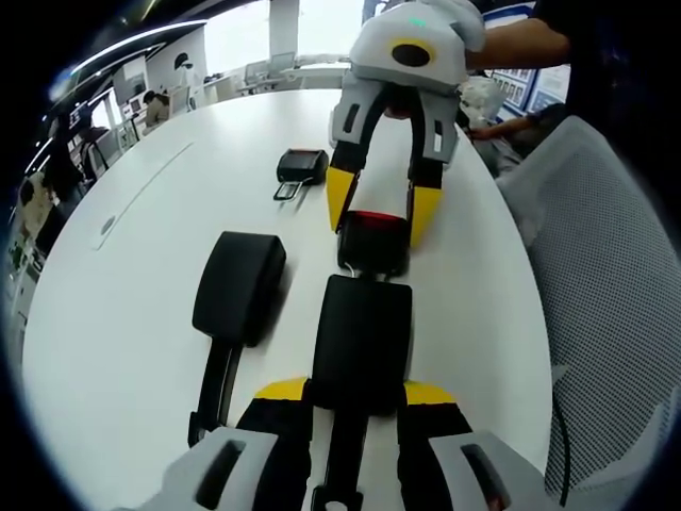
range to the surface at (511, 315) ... 5.9 inches
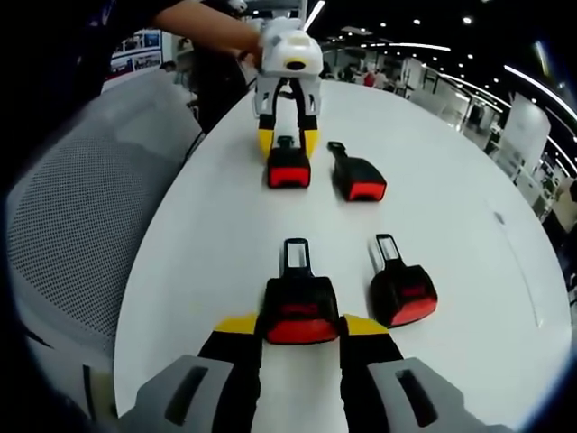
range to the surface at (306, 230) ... 7.5 inches
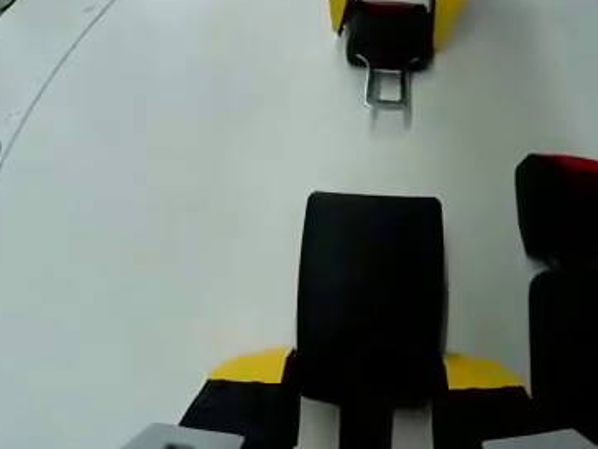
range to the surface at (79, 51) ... 10.0 inches
